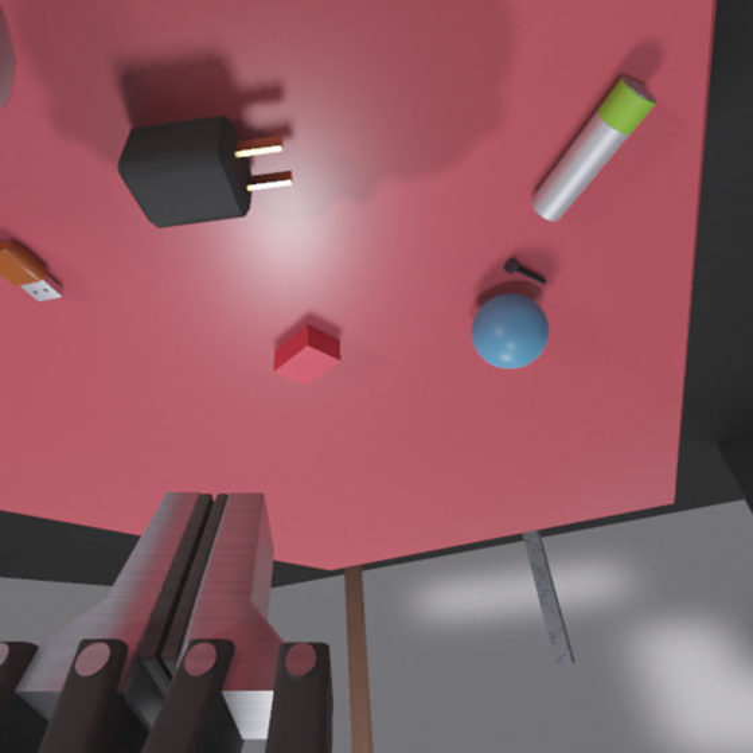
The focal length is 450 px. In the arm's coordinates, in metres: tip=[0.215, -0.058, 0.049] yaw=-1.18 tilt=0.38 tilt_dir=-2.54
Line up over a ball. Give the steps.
Ball: at (510, 331)
Spot straight below the gripper: (256, 175)
Offset right in the picture ≈ 0.111 m
Offset up in the picture ≈ -0.066 m
Picture right, in the arm's axes = (cos(yaw), sin(yaw)) = (cos(-1.18), sin(-1.18)) = (0.381, -0.925)
Picture up, in the arm's axes = (-sin(yaw), cos(yaw)) = (0.925, 0.381)
Move = offset right × picture right + offset up × picture up = 0.111 × (0.381, -0.925) + (-0.066) × (0.925, 0.381) = (-0.019, -0.128) m
New position = tip + move = (0.215, -0.058) + (-0.019, -0.128) = (0.196, -0.186) m
Length of the move = √((-0.019)² + (-0.128)²) = 0.129 m
Lined up before moving (within 0.02 m)? 0.129 ≥ 0.02, so no
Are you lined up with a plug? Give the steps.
Plug: at (194, 171)
Spot straight below the gripper: (256, 175)
Offset right in the picture ≈ -0.015 m
Offset up in the picture ≈ 0.019 m
Picture right, in the arm's axes = (cos(yaw), sin(yaw)) = (cos(-1.18), sin(-1.18)) = (0.381, -0.925)
Picture up, in the arm's axes = (-sin(yaw), cos(yaw)) = (0.925, 0.381)
Move = offset right × picture right + offset up × picture up = -0.015 × (0.381, -0.925) + 0.019 × (0.925, 0.381) = (0.012, 0.021) m
New position = tip + move = (0.215, -0.058) + (0.012, 0.021) = (0.227, -0.037) m
Length of the move = √(0.012² + 0.021²) = 0.024 m
Lined up (within 0.02 m)? 0.024 ≥ 0.02, so no
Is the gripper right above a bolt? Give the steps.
Bolt: at (515, 266)
Spot straight below the gripper: (256, 175)
Offset right in the picture ≈ 0.115 m
Offset up in the picture ≈ -0.047 m
Picture right, in the arm's axes = (cos(yaw), sin(yaw)) = (cos(-1.18), sin(-1.18)) = (0.381, -0.925)
Picture up, in the arm's axes = (-sin(yaw), cos(yaw)) = (0.925, 0.381)
Move = offset right × picture right + offset up × picture up = 0.115 × (0.381, -0.925) + (-0.047) × (0.925, 0.381) = (0.000, -0.124) m
New position = tip + move = (0.215, -0.058) + (0.000, -0.124) = (0.215, -0.182) m
Length of the move = √(0.000² + (-0.124)²) = 0.124 m
Lined up (within 0.02 m)? 0.124 ≥ 0.02, so no
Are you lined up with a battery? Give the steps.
Battery: at (593, 148)
Spot straight below the gripper: (256, 175)
Offset right in the picture ≈ 0.123 m
Offset up in the picture ≈ 0.016 m
Picture right, in the arm's axes = (cos(yaw), sin(yaw)) = (cos(-1.18), sin(-1.18)) = (0.381, -0.925)
Picture up, in the arm's axes = (-sin(yaw), cos(yaw)) = (0.925, 0.381)
Move = offset right × picture right + offset up × picture up = 0.123 × (0.381, -0.925) + 0.016 × (0.925, 0.381) = (0.062, -0.108) m
New position = tip + move = (0.215, -0.058) + (0.062, -0.108) = (0.277, -0.166) m
Length of the move = √(0.062² + (-0.108)²) = 0.125 m
Lined up (within 0.02 m)? 0.125 ≥ 0.02, so no
